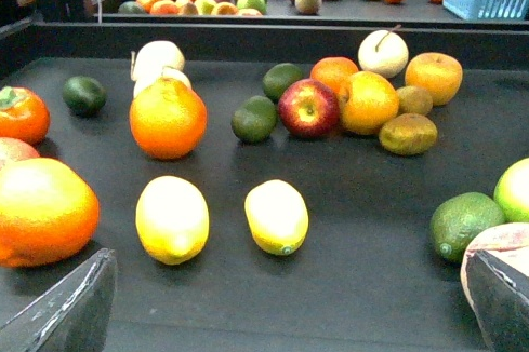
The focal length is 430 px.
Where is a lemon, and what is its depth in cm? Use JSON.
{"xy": [172, 218], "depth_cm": 38.0}
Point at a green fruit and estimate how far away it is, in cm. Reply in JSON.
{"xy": [463, 225], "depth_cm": 38.3}
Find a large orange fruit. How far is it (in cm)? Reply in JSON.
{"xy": [38, 212], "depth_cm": 35.9}
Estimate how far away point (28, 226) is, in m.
0.36
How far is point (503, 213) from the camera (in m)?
0.40
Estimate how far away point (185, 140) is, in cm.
55.9
